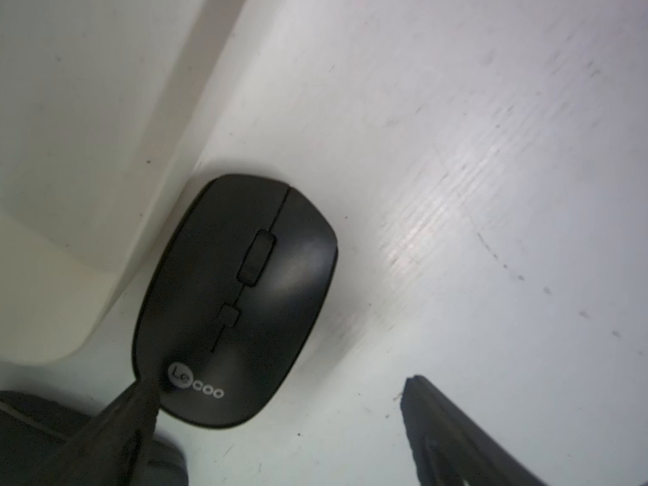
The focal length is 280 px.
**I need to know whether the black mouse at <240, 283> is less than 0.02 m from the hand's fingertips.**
No

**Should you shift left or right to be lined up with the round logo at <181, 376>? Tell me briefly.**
With respect to the fingers, the round logo at <181, 376> is located on the left.

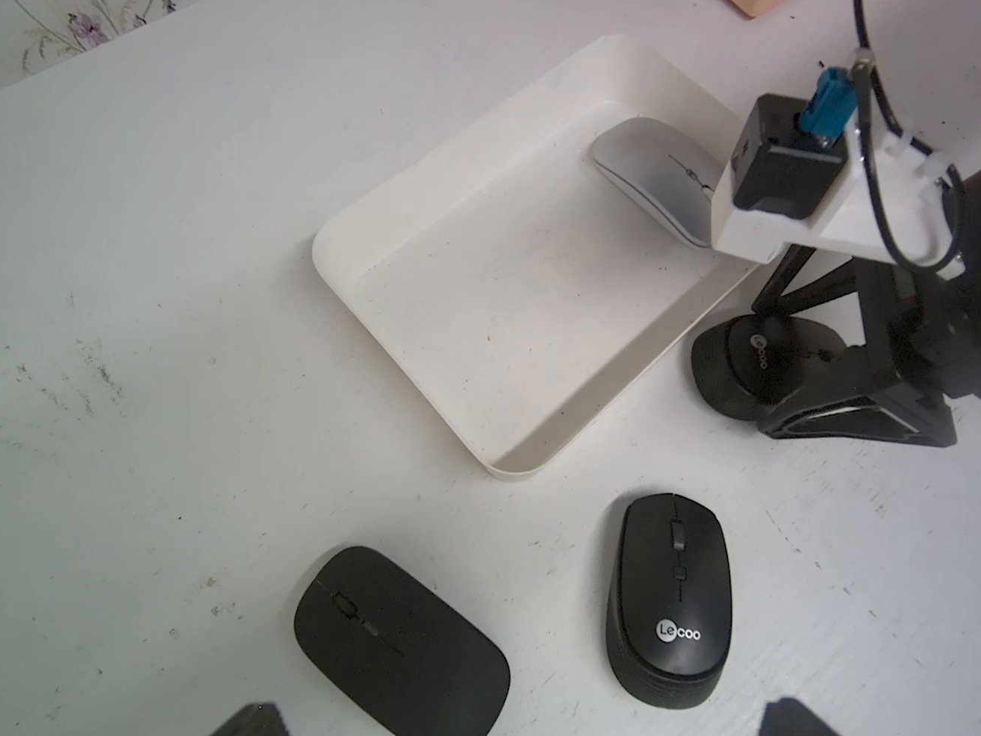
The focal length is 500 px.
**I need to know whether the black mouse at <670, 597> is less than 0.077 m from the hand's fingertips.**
No

